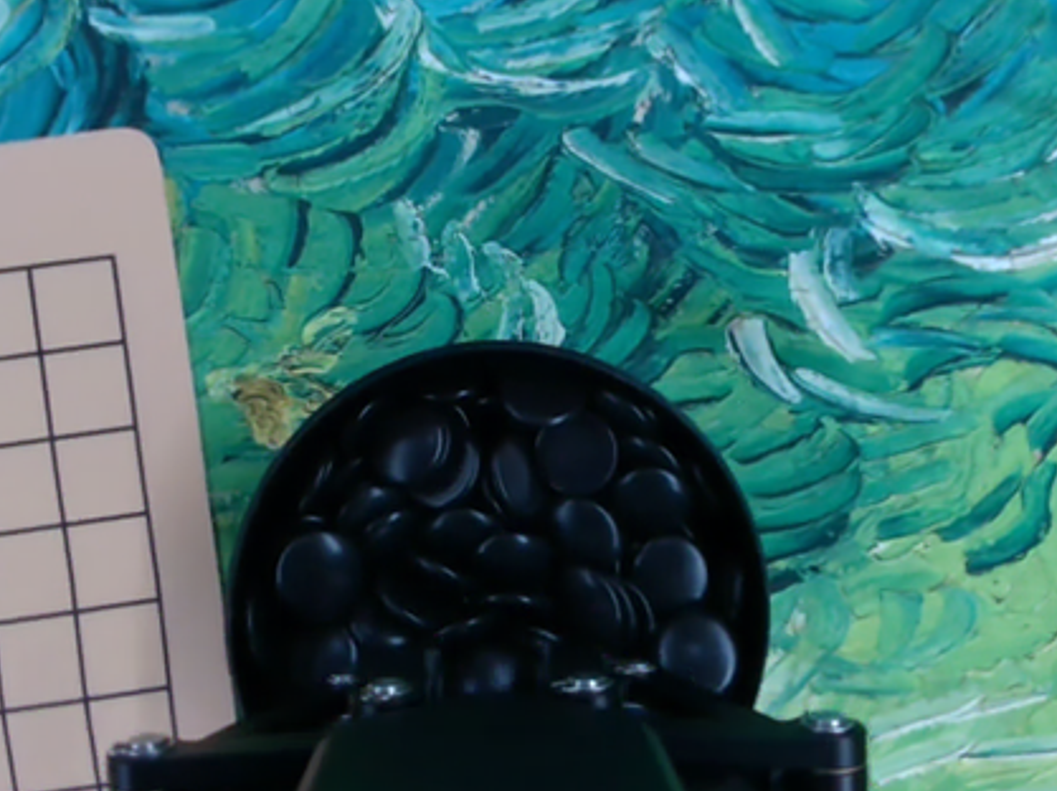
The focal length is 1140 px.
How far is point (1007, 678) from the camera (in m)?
0.321
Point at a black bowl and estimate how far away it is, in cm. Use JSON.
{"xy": [503, 434], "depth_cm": 28.5}
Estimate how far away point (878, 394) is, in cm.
32.2
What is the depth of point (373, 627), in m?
0.283
